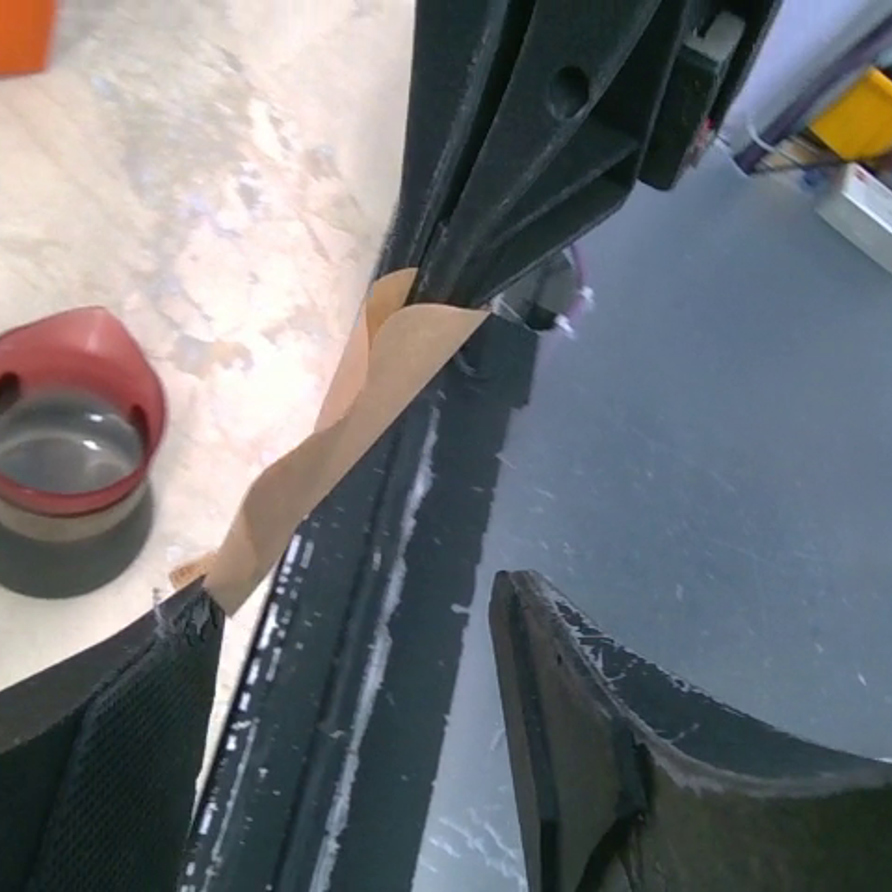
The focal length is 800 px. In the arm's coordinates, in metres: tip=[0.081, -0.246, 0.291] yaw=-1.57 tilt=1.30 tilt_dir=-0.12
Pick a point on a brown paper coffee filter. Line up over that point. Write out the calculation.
Brown paper coffee filter: pixel (406, 339)
Where the gripper would land: (177, 737)
Error right in the image ≈ 0.008 m
Error up in the image ≈ 0.061 m
Image right, in the arm's axes = (cos(yaw), sin(yaw)) = (cos(-1.57), sin(-1.57)) = (0.001, -1.000)
Image up, in the arm's axes = (-sin(yaw), cos(yaw)) = (1.000, 0.001)
Move = error right * image right + error up * image up = 0.008 * (0.001, -1.000) + 0.061 * (1.000, 0.001) = (0.061, -0.008) m
New position = tip + move = (0.081, -0.246) + (0.061, -0.008) = (0.142, -0.254) m
Distance to move = sqrt(0.061^2 + (-0.008)^2) = 0.062 m
Lined up before moving (within 0.02 m)? 0.062 >= 0.02, so no
